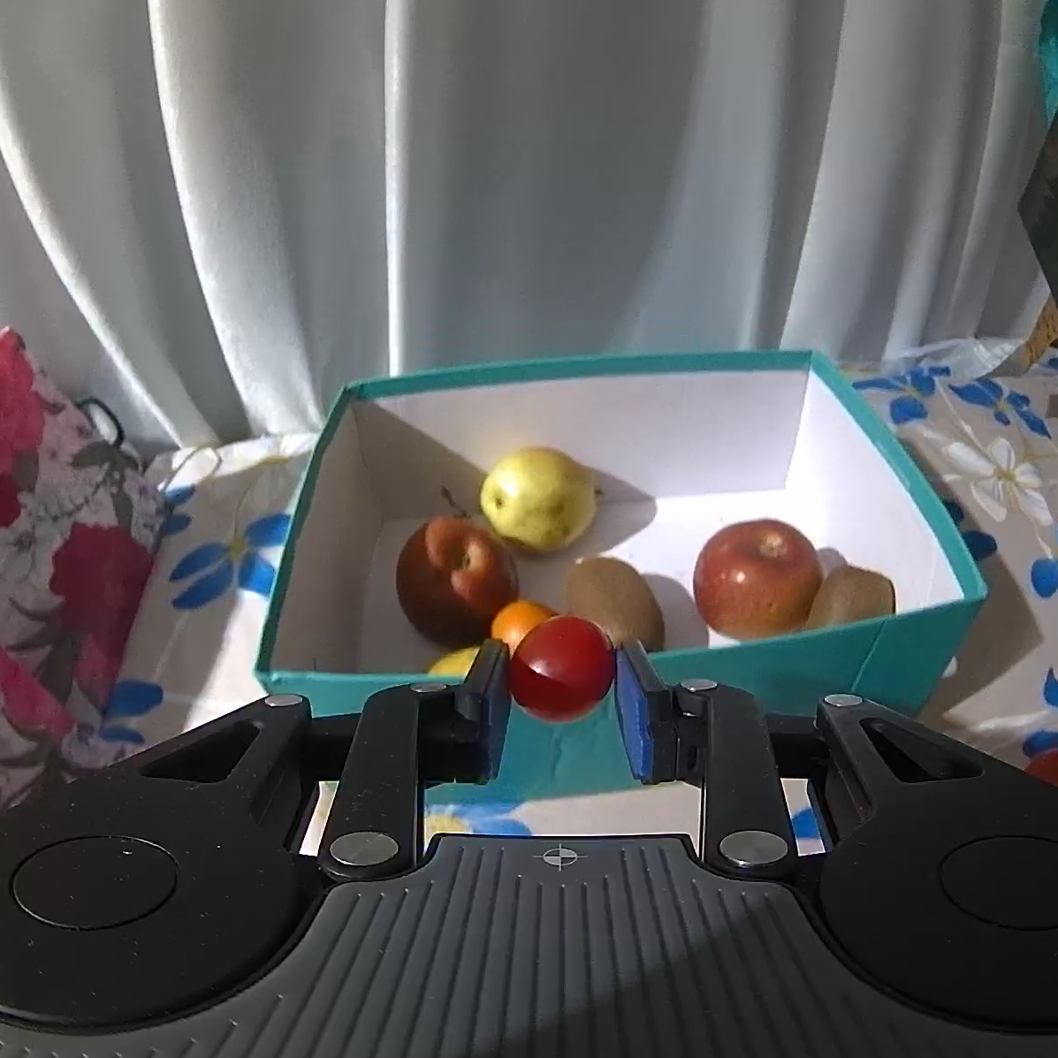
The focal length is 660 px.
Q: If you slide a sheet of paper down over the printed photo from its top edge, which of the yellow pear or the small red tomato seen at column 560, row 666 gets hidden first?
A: the yellow pear
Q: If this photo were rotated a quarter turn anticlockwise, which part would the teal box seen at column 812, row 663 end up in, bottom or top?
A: top
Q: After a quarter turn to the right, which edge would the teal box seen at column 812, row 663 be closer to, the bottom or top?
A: bottom
